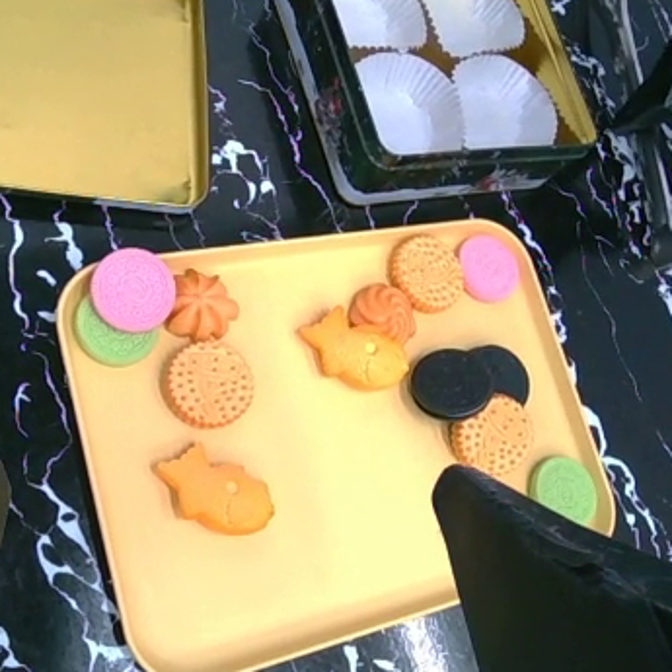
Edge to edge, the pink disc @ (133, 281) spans 4 centimetres.
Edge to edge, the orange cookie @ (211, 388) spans 5 centimetres.
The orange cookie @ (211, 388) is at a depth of 40 centimetres.
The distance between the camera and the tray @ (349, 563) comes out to 41 centimetres.
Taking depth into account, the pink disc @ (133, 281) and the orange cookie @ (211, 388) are 7 centimetres apart.
